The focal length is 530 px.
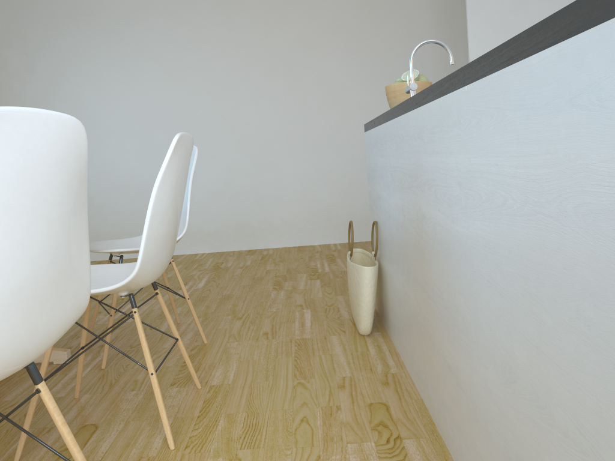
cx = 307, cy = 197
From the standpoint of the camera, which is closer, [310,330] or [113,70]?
[310,330]

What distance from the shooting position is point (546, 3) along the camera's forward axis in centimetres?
352

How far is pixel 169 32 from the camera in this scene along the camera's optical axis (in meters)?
4.83

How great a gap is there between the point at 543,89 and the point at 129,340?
7.52 feet

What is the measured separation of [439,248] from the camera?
1.35 metres

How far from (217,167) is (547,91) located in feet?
14.3

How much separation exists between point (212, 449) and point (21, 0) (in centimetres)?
474

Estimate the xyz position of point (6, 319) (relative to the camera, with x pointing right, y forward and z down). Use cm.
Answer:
(-49, 87, 20)

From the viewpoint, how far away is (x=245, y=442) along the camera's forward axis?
1.52m

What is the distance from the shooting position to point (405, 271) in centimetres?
184

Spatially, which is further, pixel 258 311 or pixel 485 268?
pixel 258 311

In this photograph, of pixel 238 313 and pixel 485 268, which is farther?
pixel 238 313

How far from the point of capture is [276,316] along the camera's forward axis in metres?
2.75

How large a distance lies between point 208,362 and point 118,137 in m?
3.27

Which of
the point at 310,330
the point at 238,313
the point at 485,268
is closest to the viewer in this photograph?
the point at 485,268

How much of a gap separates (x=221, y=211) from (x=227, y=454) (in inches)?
141

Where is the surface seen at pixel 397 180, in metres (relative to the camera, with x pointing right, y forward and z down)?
(0.32, 1.86, -0.06)

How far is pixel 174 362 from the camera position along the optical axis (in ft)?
7.16

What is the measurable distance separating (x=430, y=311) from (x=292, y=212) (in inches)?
138

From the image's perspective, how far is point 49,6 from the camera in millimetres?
4802

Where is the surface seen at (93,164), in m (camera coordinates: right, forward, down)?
(-1.97, 4.90, -0.30)

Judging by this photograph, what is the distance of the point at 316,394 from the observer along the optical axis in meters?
1.79

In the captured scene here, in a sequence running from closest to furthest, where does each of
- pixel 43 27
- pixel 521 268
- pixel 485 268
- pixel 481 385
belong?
pixel 521 268
pixel 485 268
pixel 481 385
pixel 43 27
